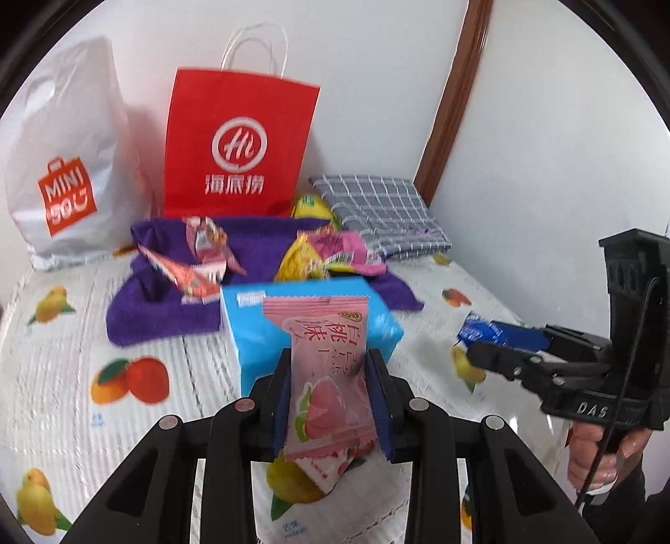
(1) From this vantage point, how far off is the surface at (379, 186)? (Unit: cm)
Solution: 58.7
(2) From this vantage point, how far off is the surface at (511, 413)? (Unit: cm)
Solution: 23.6
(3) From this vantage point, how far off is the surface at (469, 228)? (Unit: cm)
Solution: 65.4
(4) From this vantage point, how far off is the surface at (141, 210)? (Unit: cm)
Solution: 29.5
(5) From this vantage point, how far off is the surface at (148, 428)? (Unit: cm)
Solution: 14.1
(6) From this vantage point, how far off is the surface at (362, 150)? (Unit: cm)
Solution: 56.6
